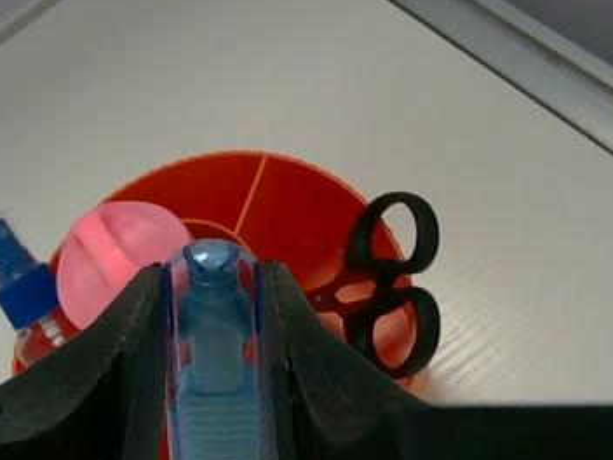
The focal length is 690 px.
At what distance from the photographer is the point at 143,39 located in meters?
0.446

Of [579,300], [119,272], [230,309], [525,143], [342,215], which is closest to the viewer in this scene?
[230,309]

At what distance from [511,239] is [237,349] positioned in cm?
21.1

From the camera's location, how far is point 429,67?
38.5 cm

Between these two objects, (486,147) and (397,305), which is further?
(486,147)

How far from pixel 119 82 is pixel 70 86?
0.037 meters

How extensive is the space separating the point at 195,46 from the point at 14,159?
136 millimetres

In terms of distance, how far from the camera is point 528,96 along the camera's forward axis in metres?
0.378

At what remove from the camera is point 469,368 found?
1.001ft

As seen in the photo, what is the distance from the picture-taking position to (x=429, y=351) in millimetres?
197

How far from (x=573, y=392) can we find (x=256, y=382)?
0.185 m

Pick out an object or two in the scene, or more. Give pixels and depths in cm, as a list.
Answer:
- orange bowl (298, 208): 25.9 cm
- metal rail (533, 51): 39.0 cm
- blue-capped bottle (11, 265): 23.1 cm
- blue marker (213, 399): 15.4 cm
- pink marker (112, 258): 18.0 cm

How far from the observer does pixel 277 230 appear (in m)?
0.261

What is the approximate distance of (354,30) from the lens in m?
0.409

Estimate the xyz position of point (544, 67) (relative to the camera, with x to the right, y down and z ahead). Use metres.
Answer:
(0.128, -0.088, 0.380)

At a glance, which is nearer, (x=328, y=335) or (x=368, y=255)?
(x=328, y=335)

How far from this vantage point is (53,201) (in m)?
0.397

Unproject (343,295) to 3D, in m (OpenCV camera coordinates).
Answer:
(0.012, 0.022, 0.235)
